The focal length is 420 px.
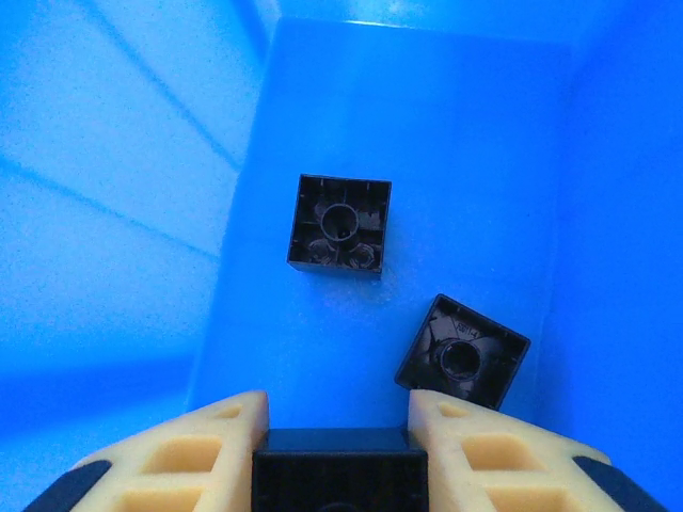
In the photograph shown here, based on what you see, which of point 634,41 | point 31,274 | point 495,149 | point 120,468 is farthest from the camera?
point 495,149

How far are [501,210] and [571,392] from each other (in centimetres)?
6.9

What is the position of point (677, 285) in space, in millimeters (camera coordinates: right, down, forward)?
(73, 6, 89)

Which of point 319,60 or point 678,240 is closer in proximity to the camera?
point 678,240

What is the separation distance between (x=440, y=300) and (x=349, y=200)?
0.153ft

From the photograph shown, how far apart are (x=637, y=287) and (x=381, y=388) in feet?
0.285

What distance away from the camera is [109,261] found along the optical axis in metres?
0.108

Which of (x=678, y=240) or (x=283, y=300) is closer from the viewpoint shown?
(x=678, y=240)

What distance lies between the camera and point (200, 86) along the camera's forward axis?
0.440ft

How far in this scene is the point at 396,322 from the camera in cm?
15.7

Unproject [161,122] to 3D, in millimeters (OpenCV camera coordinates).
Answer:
(-49, -39, 119)

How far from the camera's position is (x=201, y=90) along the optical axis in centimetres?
13.5

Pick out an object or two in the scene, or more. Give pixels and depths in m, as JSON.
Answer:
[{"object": "black lego", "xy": [339, 464], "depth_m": 0.073}]

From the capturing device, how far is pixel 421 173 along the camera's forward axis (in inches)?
6.57

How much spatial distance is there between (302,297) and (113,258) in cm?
7.2

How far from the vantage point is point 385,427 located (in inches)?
5.92

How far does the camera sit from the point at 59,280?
0.093 m

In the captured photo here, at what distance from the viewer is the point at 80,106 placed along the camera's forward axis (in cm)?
9.1
